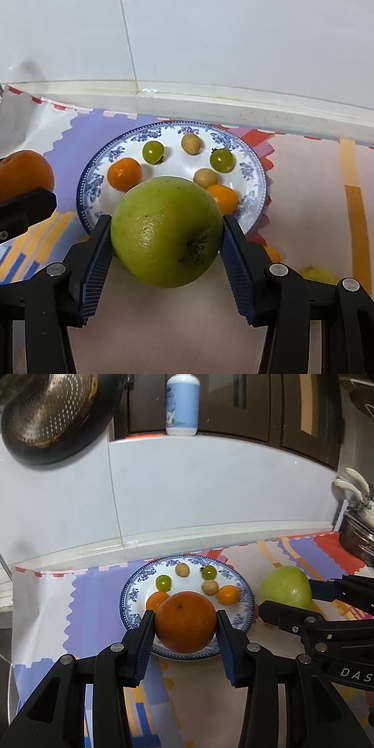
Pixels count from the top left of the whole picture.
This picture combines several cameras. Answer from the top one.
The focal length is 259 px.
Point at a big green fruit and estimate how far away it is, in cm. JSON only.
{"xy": [166, 231], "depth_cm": 8.8}
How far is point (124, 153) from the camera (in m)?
0.339
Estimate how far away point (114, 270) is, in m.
0.224
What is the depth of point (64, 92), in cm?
43.5
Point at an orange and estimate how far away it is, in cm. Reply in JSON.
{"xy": [22, 175], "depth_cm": 13.0}
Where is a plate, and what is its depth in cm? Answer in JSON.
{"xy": [253, 181], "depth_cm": 27.3}
